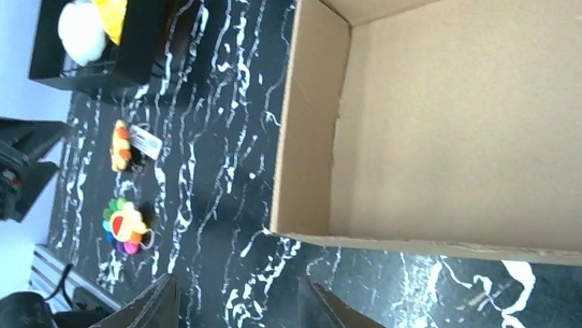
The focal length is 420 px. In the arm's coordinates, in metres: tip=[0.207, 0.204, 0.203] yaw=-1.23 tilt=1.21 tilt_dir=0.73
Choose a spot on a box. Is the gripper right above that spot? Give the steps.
Box: pixel (430, 138)
Where the gripper would land: (441, 288)
Error right in the image ≈ 0.004 m
Error up in the image ≈ 0.103 m
Image right, in the arm's axes = (cos(yaw), sin(yaw)) = (cos(-1.23), sin(-1.23)) = (0.334, -0.942)
Image up, in the arm's axes = (-sin(yaw), cos(yaw)) = (0.942, 0.334)
Move = error right * image right + error up * image up = 0.004 * (0.334, -0.942) + 0.103 * (0.942, 0.334) = (0.098, 0.031) m
Goal = tip + move = (0.207, 0.204) + (0.098, 0.031) = (0.305, 0.235) m
Length of the move = sqrt(0.098^2 + 0.031^2) = 0.103 m
Lined up (within 0.02 m)? 0.103 >= 0.02, so no
